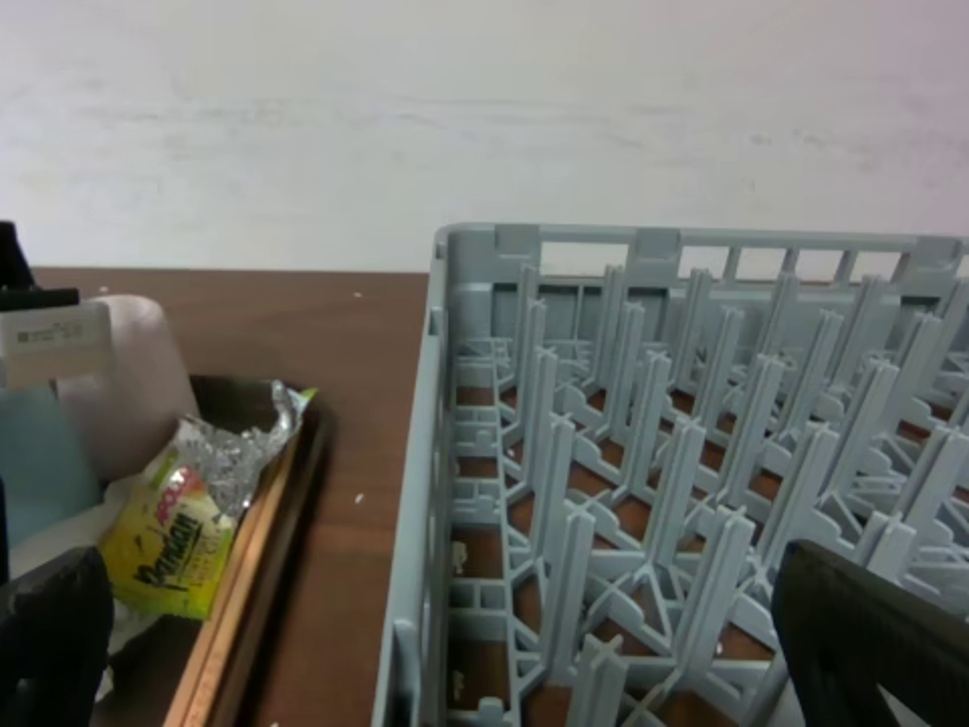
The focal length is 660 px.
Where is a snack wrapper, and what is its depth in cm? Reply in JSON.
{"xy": [168, 542], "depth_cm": 29.7}
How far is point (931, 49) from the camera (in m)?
0.512
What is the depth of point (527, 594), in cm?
28.4
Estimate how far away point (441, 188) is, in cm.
57.5
